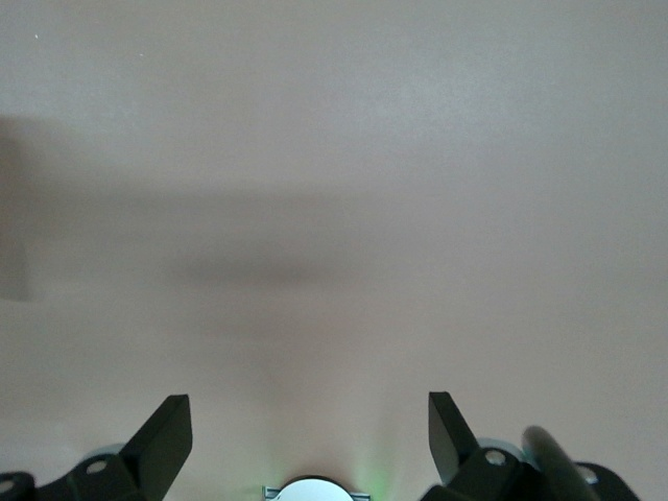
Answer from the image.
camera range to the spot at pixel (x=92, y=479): 9.9 centimetres
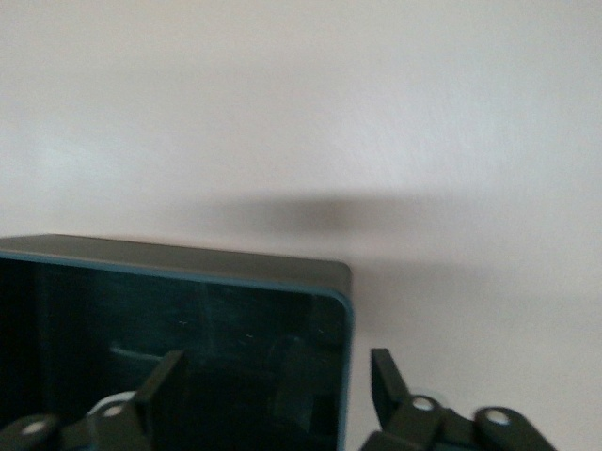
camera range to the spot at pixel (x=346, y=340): 22.9 centimetres
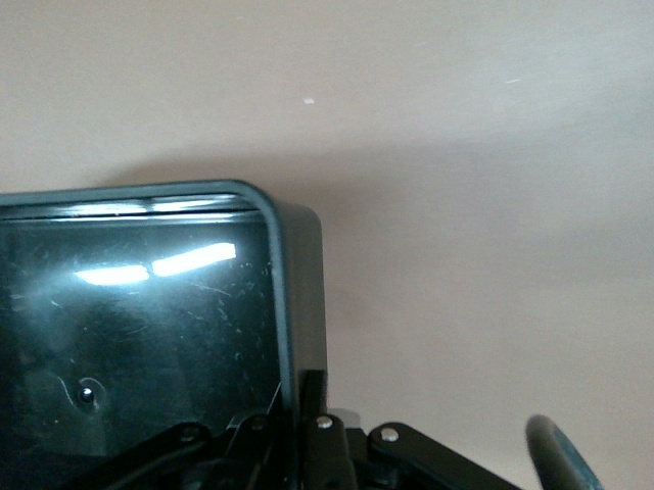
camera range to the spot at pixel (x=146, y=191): 13.1 centimetres
